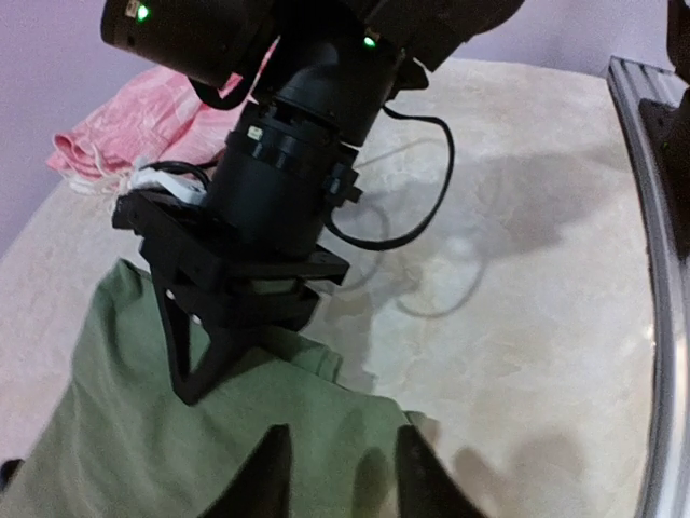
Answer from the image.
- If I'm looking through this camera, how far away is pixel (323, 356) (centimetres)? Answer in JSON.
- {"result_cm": 17.7}
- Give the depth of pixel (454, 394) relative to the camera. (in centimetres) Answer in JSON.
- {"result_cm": 17.4}
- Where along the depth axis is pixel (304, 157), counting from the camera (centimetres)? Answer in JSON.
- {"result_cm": 13.7}
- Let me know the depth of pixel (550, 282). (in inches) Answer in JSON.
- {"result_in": 7.8}
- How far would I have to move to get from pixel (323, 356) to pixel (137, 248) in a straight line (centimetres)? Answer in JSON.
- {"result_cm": 22.2}
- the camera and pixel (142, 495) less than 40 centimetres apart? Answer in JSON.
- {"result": true}
